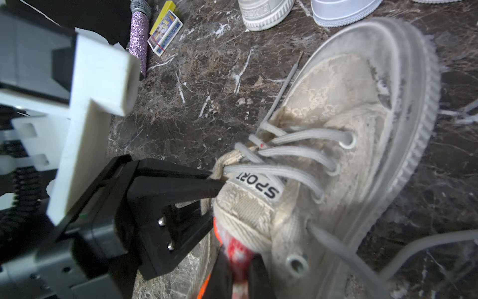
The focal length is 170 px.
**Question:** If the shoe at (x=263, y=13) were slid to the tongue tag, which way would it move in the image, down or up?
**Answer:** down

**Question:** Is the tongue tag a place that the shoe reaches by moving closer to the camera or farther from the camera?
**Answer:** closer

**Question:** Is the tongue tag wider than what fits between fingers that open to 3 cm?
**Answer:** no

